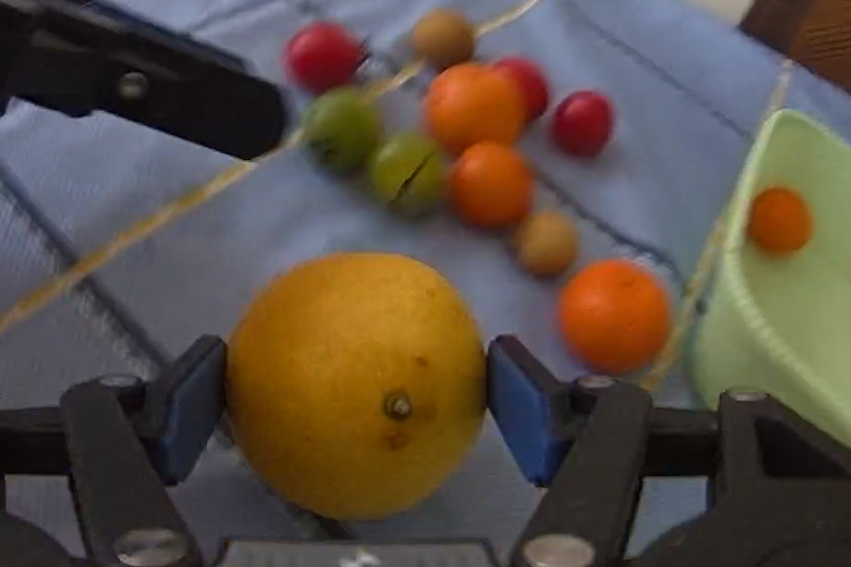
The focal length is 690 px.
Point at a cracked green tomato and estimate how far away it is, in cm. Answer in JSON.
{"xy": [408, 175], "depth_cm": 22.9}
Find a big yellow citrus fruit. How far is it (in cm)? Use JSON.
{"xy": [351, 450], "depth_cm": 11.5}
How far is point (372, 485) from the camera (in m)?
0.117
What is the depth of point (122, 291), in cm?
19.8
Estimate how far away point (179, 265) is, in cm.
20.9
